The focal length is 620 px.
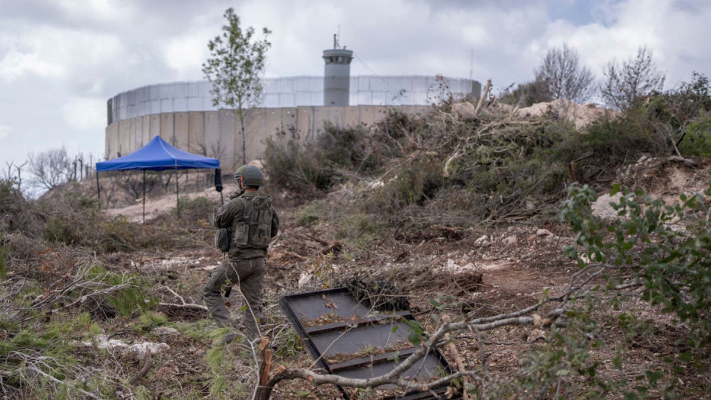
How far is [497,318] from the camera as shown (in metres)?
3.03

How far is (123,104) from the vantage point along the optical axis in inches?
1337

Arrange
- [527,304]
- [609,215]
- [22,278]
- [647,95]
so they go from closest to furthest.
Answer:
[527,304]
[22,278]
[609,215]
[647,95]

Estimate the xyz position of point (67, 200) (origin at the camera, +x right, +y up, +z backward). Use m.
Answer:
(-5.58, 0.00, -11.96)

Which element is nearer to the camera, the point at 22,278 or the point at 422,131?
the point at 22,278

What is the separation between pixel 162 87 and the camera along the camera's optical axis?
31703 mm

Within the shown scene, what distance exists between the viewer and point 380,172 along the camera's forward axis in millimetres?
14102

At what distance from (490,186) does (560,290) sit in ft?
15.7

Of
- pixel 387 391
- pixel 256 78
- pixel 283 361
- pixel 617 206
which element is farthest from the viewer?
pixel 256 78

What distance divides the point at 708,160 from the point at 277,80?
73.9ft

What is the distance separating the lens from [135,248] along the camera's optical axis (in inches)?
432

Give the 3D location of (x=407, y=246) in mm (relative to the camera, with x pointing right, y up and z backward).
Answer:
(738, -666, -8797)

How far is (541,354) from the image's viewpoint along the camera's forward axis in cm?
268

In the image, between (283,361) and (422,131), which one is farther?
(422,131)

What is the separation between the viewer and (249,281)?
548cm

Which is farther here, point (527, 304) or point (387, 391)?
point (527, 304)

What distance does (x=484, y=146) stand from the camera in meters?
12.1

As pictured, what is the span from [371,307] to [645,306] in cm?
258

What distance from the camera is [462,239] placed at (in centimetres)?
909

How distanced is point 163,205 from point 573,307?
1918cm

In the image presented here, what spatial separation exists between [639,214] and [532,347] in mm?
2176

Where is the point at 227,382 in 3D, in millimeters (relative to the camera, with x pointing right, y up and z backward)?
(-855, -1223, -4141)

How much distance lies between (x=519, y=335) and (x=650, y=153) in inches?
275
